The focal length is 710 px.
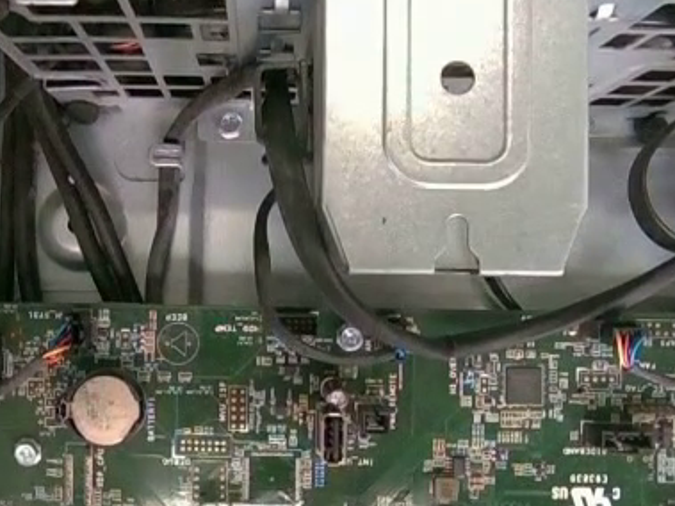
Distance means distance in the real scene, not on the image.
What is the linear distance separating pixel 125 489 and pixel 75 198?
89 mm

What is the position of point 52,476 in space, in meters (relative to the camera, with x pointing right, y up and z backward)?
(-0.084, -0.066, -0.198)

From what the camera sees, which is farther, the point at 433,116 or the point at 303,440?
the point at 303,440

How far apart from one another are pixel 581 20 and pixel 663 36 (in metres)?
0.04

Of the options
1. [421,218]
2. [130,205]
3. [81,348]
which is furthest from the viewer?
[130,205]

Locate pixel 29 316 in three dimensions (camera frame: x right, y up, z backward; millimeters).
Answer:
(-91, -19, -199)

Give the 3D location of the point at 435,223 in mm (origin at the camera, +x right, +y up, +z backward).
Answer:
(17, 5, -130)

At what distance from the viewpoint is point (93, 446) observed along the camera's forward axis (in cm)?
20.0

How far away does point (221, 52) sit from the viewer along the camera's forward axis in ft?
0.55

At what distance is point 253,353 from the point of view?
0.678 feet

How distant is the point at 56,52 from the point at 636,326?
0.557 feet

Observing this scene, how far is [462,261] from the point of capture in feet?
0.43

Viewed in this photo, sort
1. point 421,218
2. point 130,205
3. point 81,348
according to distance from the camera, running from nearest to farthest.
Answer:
point 421,218, point 81,348, point 130,205

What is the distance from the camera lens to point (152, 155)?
216 millimetres

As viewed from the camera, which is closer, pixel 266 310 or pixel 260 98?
pixel 260 98

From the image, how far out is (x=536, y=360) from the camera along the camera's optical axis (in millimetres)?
217

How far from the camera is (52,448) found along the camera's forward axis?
0.20 metres

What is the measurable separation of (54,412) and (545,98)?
156 millimetres

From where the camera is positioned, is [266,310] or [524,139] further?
[266,310]

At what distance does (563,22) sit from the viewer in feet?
0.44

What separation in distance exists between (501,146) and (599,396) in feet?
0.38

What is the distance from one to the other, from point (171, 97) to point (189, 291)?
2.36 inches

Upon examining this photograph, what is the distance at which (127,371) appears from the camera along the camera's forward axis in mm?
202
